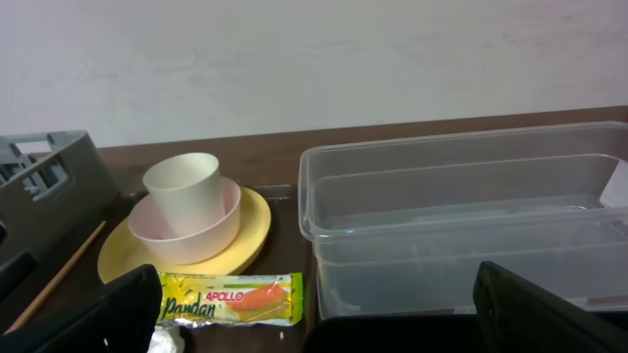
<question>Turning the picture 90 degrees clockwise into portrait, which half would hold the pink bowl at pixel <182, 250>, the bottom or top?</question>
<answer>top</answer>
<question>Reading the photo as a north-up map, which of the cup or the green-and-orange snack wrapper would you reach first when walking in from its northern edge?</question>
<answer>the cup</answer>
